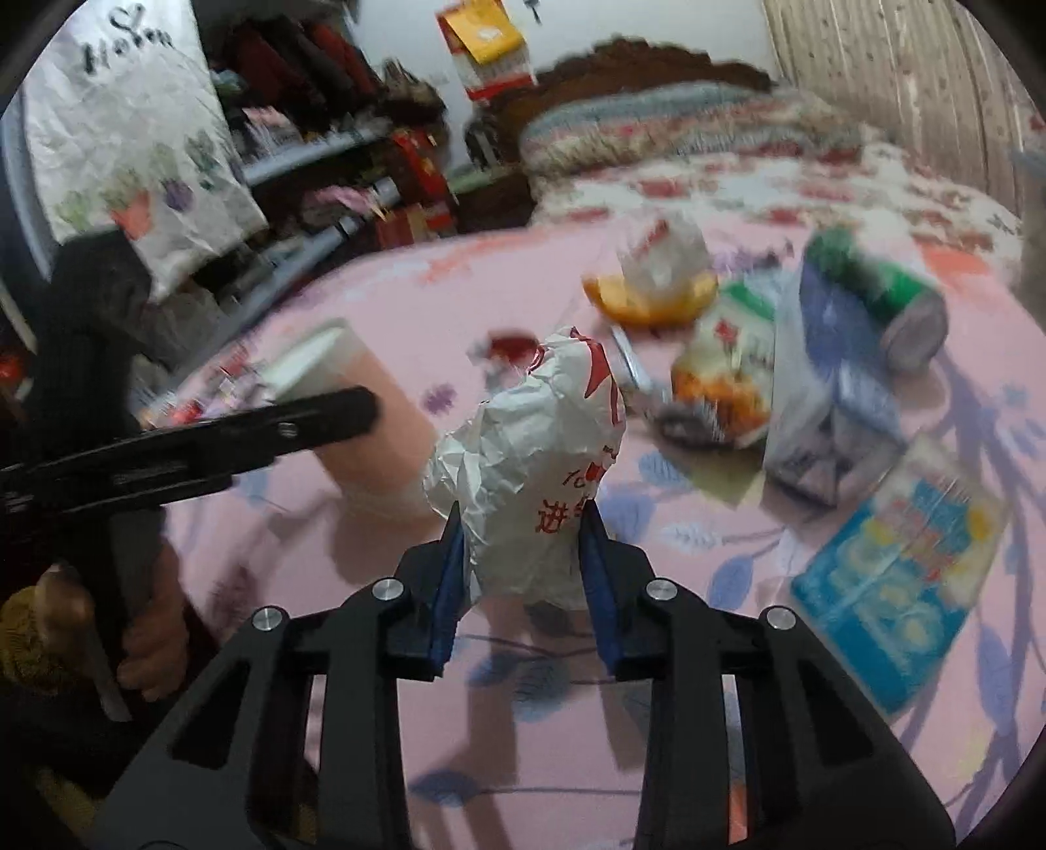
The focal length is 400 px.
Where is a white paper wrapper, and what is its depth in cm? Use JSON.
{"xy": [524, 464], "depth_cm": 9.7}
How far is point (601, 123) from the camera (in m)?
1.441
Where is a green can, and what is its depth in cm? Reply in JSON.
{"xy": [844, 263], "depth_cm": 15.2}
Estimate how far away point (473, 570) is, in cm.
10.4
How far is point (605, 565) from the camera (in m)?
0.088
